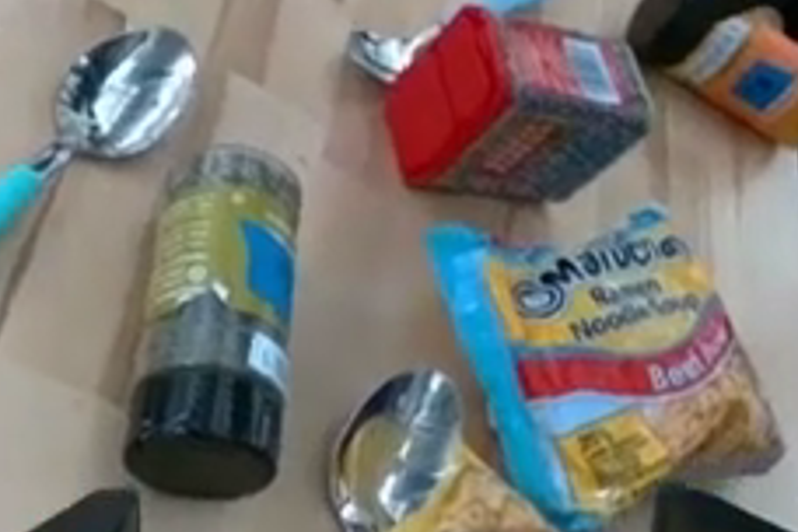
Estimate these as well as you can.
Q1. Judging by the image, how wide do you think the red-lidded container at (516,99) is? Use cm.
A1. 10.2

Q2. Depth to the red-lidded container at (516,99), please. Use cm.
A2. 41.3

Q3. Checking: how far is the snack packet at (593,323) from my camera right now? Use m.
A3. 0.412

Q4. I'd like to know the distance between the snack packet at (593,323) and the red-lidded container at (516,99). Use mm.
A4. 86

